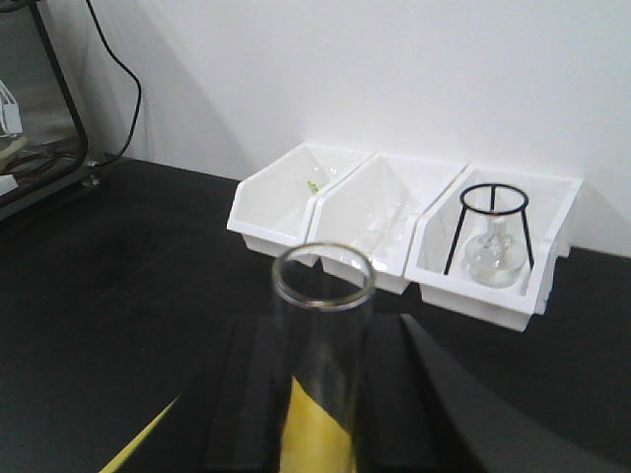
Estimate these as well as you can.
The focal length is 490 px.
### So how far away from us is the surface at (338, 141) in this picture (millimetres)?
875

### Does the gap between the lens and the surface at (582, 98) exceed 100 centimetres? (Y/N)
N

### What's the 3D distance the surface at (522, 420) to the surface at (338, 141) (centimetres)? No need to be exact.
82

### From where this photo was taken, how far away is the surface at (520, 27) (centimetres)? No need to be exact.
62

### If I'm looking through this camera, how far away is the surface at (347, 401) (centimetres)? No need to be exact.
9

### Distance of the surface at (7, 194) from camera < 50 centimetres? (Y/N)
N

